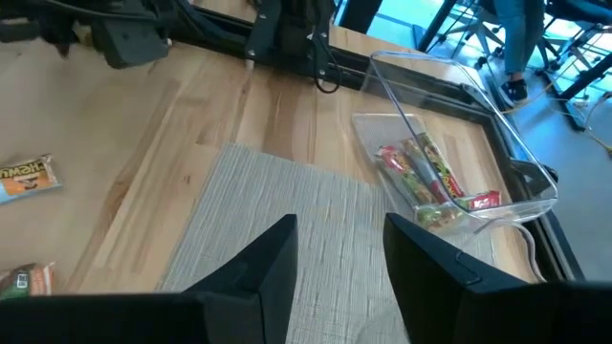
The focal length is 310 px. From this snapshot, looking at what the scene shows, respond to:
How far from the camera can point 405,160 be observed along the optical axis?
408 mm

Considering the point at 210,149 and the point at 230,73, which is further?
the point at 230,73

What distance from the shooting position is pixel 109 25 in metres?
0.280

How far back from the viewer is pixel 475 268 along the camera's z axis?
66mm

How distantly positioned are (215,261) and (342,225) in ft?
0.462

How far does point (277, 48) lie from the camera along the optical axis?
0.462 m

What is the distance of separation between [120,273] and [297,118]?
0.898 ft

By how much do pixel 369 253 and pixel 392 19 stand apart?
108.30 inches

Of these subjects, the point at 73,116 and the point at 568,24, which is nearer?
the point at 73,116

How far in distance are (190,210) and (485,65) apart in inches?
117.40

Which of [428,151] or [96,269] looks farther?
[428,151]

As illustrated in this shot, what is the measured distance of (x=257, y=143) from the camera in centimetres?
38.2

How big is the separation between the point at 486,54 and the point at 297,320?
10.058ft

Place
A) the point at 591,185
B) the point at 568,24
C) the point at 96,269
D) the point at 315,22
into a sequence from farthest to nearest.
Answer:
the point at 568,24 → the point at 591,185 → the point at 315,22 → the point at 96,269

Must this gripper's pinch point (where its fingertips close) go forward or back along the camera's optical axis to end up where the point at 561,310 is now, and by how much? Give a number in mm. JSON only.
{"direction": "back", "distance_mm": 72}

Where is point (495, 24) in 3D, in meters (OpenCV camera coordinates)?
(1.441, -1.167, 2.405)

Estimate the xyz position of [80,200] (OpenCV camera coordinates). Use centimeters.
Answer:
(-21.3, 2.5, 28.4)

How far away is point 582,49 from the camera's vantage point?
2920mm

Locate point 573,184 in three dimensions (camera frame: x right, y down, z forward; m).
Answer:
(1.693, 0.074, 1.989)

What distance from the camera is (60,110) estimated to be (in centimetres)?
33.1

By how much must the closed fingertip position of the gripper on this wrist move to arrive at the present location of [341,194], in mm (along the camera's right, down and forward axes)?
(26, 7, 265)

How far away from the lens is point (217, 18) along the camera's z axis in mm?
474

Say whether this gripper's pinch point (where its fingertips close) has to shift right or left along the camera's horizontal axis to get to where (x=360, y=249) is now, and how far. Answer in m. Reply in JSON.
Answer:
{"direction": "right", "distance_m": 0.042}

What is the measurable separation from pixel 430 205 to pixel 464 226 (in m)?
0.060

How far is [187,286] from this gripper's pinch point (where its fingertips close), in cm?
21.4

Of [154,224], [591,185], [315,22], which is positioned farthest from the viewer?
[591,185]

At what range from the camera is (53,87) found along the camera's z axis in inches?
13.59
